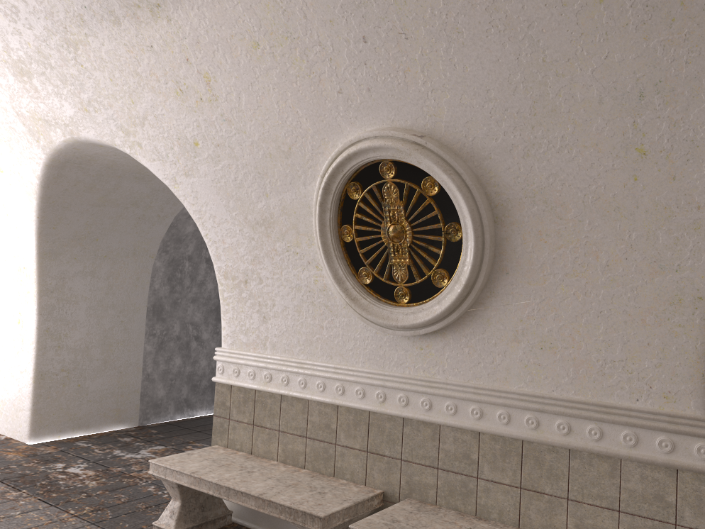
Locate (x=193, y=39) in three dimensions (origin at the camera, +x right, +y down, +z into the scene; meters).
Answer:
(-0.99, -1.40, 3.91)

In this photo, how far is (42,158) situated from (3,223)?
4.44ft

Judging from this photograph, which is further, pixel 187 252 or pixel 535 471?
pixel 187 252

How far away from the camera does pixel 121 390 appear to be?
7.21 meters

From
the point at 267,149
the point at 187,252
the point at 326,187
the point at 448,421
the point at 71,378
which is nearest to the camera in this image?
the point at 448,421

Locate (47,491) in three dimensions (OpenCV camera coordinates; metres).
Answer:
(-2.42, 1.80, 5.02)

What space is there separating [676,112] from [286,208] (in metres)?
2.40

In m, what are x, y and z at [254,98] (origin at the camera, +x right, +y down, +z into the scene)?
(-0.61, -1.05, 3.96)

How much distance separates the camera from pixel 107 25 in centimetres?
416

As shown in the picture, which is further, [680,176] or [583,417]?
[583,417]

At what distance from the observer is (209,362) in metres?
8.26

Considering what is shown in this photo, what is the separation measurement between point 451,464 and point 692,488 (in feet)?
4.06

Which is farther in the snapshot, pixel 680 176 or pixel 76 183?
pixel 76 183

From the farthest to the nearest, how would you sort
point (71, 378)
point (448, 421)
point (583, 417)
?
point (71, 378), point (448, 421), point (583, 417)

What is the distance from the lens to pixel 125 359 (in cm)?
725

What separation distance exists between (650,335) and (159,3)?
3.34 metres

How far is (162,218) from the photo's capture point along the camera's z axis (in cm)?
716

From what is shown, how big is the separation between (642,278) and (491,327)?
0.84 m

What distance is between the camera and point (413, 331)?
3721 mm

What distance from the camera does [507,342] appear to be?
3.45 meters

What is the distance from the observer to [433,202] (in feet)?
11.6

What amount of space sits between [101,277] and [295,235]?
3606mm

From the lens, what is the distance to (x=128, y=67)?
437 centimetres
